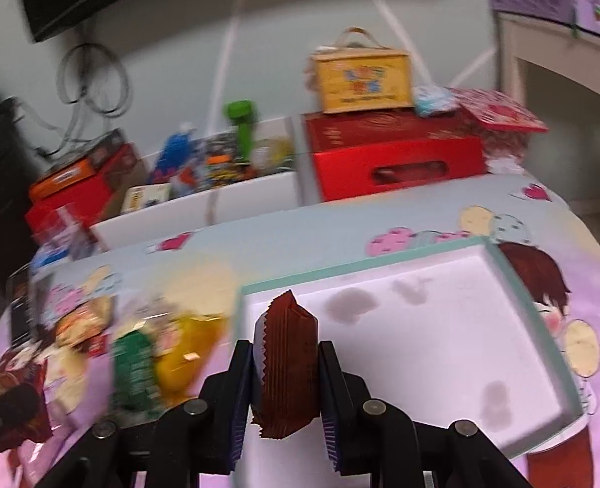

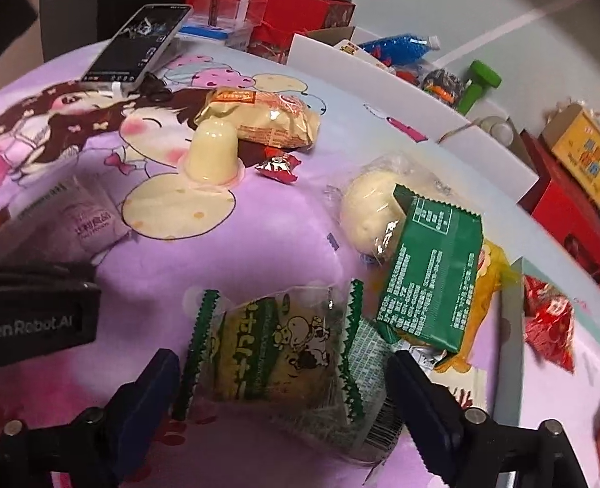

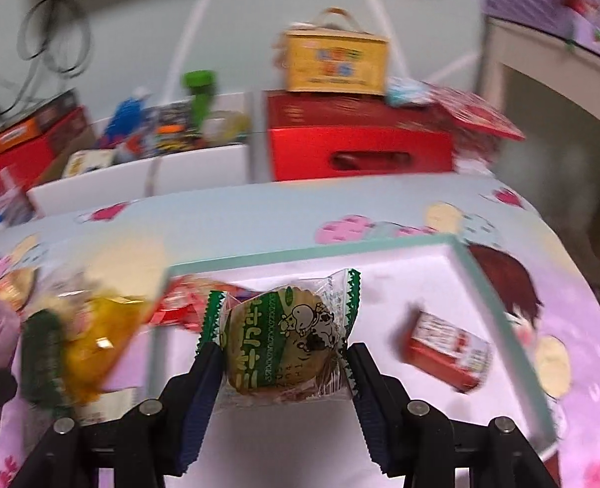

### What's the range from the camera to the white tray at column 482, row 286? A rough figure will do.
25 cm

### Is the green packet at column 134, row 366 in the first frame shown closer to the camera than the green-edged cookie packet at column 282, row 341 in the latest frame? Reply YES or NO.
NO

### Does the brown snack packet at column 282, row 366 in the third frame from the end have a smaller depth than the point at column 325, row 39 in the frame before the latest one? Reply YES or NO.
YES

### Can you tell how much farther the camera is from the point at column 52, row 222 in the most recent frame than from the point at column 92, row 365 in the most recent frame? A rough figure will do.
18 cm

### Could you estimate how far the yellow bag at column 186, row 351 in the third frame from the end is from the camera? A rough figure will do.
26 cm

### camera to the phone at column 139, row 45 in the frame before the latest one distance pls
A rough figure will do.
25 cm

